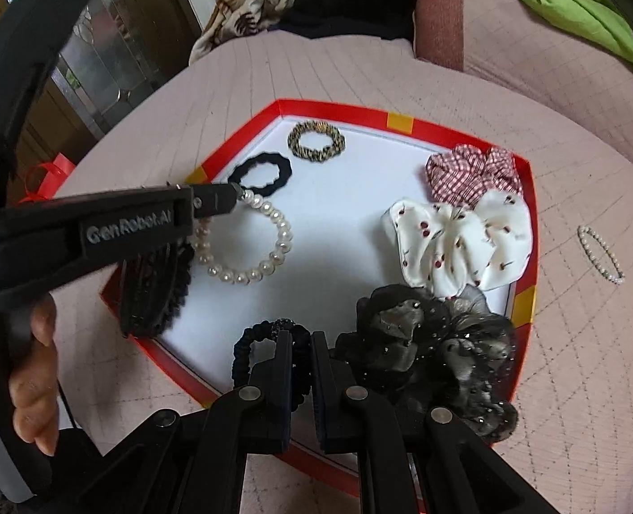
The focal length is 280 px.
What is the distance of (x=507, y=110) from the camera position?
0.876 feet

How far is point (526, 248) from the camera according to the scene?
10.0 cm

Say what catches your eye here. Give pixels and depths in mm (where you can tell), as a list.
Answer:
- thin bead bracelet (600, 254)
- dark sheer scrunchie (431, 353): 102 mm
- black beaded hair tie (248, 343)

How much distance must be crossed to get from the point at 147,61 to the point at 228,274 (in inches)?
40.81

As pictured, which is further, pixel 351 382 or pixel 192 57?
pixel 192 57

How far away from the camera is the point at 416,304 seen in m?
0.111

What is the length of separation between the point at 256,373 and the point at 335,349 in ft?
0.147

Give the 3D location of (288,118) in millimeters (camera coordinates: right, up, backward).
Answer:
(-28, 152, -273)

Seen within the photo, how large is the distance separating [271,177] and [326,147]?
5.6cm

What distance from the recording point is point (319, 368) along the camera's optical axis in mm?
88

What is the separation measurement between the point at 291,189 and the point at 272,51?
1.393 feet

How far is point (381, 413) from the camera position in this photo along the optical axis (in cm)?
6.4

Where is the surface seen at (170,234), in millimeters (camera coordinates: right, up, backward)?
(-46, 7, -78)

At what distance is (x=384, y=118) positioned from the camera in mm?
228

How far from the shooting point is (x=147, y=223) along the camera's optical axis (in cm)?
6.7

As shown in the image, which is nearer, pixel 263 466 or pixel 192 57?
pixel 263 466

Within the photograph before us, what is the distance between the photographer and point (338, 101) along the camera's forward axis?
300 millimetres

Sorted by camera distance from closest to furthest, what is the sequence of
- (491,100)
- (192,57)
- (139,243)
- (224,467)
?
(224,467), (139,243), (491,100), (192,57)
